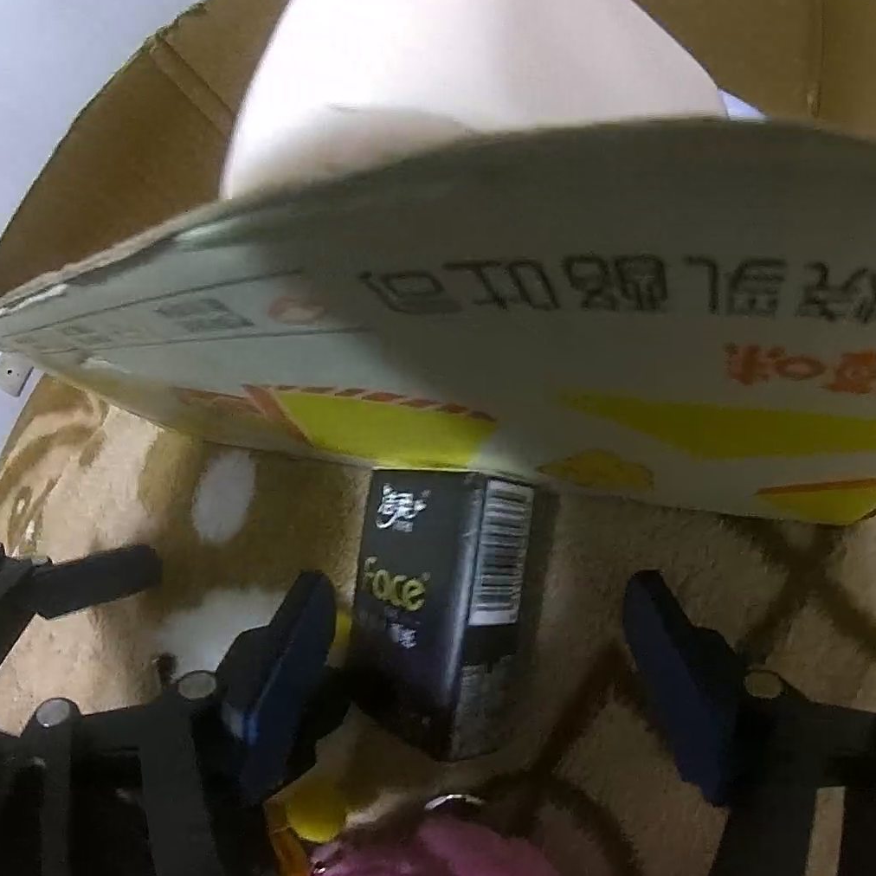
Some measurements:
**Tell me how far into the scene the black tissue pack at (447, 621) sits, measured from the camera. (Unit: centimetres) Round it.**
11 cm

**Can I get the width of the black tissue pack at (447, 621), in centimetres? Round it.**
5 cm

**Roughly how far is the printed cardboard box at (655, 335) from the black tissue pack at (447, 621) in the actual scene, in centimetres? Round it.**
8 cm

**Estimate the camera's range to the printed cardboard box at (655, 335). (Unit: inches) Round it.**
2 in

